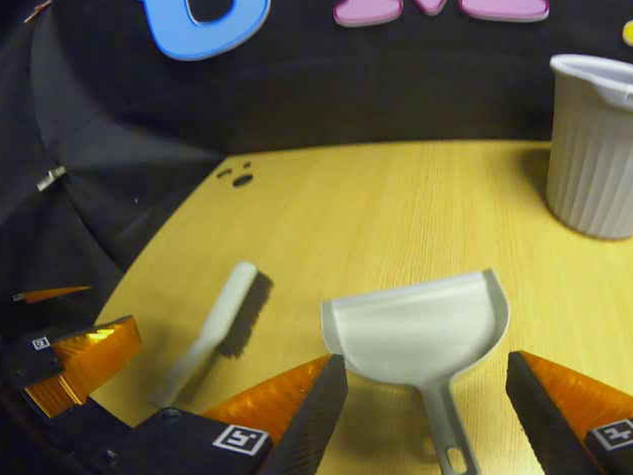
What's the range from the camera to the grey dustpan at (x=421, y=332), in centimetres? Roughly 29.9cm.
Given 11cm, is the white ribbed garbage bin at (x=617, y=147) nearer the camera than that? (yes/no) No
dist point (x=212, y=296) to the white ribbed garbage bin at (x=617, y=147), in centimetres? I get 54.5cm.
Give me the depth of point (x=491, y=449). (Unit: centimetres) I'd estimate 18.8cm.
How far is point (x=276, y=92) from where the picture was taken, in centimetres? Approximately 55.9cm.
Report the depth value at point (x=544, y=161). (Unit: centimetres) Close to 45.1cm.
